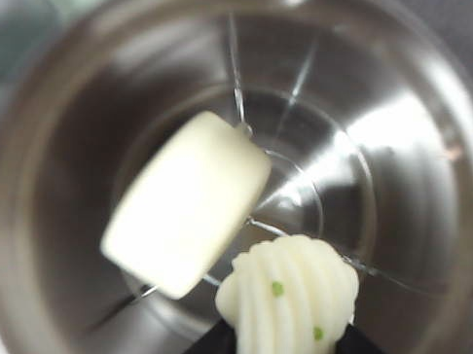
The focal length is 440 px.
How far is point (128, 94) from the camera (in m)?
0.146
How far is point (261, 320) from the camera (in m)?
0.101
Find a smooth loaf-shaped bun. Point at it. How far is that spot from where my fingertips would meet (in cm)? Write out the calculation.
Where the fingertips would meet: pixel (283, 326), depth ≈ 12.3 cm
Smooth loaf-shaped bun: pixel (187, 206), depth ≈ 13.7 cm
Ahead = object depth - fingertip depth = 13.7 - 12.3 = 1.4 cm
Right of the fingertips ≈ -3.0 cm
Down from the fingertips ≈ -3.4 cm
Straight-line distance = √(ahead² + right² + down²) = √(1.4² + (-3.0)² + (-3.4)²) = 4.7 cm
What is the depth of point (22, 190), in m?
0.129
